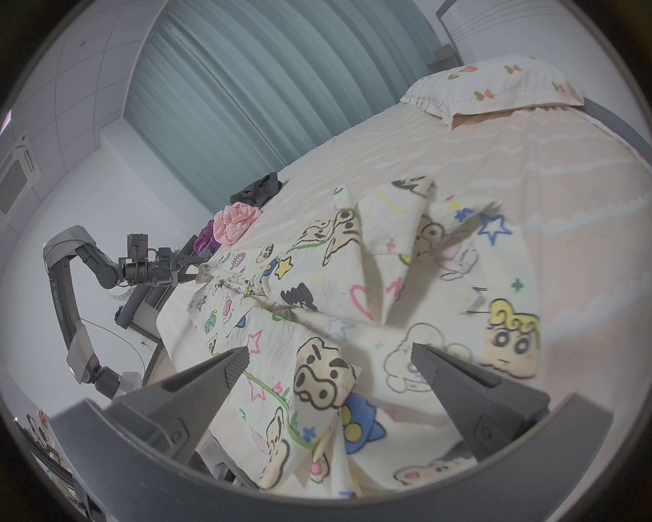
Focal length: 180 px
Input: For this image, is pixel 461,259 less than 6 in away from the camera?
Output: yes
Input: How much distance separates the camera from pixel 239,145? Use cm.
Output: 151.0
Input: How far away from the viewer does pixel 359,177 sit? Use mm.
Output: 316
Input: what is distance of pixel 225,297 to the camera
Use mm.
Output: 264
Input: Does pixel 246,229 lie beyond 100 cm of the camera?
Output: no
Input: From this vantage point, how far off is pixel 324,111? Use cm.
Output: 116.1
